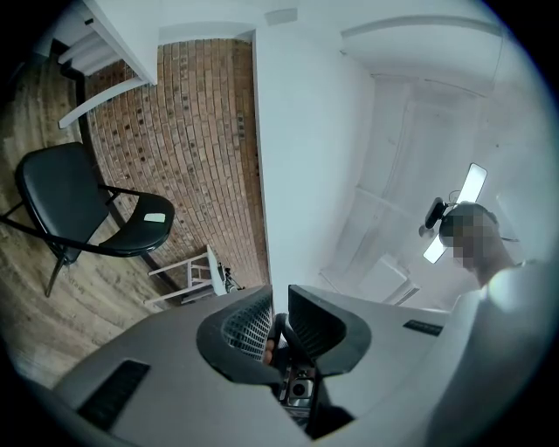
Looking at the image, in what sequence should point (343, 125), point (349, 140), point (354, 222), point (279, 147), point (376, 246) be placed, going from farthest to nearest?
point (354, 222)
point (376, 246)
point (349, 140)
point (343, 125)
point (279, 147)

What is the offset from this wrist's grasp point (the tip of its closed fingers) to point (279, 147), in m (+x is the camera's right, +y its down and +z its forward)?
(0.004, -0.654, 0.905)

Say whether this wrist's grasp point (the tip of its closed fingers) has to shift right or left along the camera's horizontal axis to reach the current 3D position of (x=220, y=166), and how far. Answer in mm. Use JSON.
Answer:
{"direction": "left", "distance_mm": 484}

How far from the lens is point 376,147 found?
142.1 centimetres

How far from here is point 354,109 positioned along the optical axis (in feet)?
3.660

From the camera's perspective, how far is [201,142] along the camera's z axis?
82.3cm

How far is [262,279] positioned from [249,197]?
1.531 m

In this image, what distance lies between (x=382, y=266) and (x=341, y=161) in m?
1.540

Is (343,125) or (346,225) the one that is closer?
(343,125)

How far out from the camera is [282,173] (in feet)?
3.802

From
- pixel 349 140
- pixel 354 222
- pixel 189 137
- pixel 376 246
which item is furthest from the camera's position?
pixel 354 222

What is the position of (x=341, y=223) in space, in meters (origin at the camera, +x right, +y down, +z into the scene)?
(1.144, 0.068, 2.242)

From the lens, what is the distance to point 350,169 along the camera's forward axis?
1.616 metres

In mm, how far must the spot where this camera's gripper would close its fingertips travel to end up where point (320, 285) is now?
3534

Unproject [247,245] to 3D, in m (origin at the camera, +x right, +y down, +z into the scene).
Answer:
(-0.380, 0.316, 1.583)

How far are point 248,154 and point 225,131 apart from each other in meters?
0.270

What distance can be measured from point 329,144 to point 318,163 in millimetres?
248

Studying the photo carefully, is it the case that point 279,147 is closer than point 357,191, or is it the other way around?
point 279,147

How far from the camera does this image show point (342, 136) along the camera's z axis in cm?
125.6

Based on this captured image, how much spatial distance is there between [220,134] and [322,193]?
126.4 centimetres

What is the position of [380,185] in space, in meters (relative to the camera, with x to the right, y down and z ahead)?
(1.445, -0.493, 1.569)

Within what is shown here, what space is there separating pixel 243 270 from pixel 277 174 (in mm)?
1385

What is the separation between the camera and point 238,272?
69.35 inches

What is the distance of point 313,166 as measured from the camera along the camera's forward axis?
128.1 centimetres

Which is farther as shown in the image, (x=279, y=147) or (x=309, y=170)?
(x=309, y=170)

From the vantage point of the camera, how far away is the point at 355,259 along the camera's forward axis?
91.98 inches

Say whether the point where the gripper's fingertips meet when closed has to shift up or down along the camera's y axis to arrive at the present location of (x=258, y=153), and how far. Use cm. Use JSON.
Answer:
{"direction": "up", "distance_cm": 60.9}
